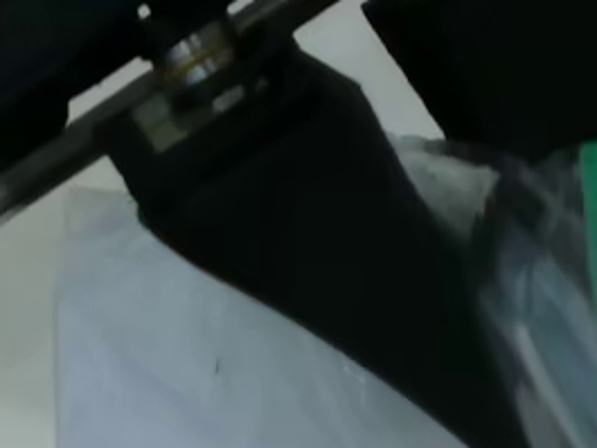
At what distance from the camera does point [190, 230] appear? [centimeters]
Roughly 14.4 cm.

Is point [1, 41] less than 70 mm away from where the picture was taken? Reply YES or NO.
NO.

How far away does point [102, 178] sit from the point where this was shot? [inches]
Roughly 16.1 in.

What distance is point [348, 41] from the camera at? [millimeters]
Roughly 412 mm.

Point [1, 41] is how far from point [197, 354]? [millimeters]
Roughly 235 mm.

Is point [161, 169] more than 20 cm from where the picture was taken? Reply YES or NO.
NO.

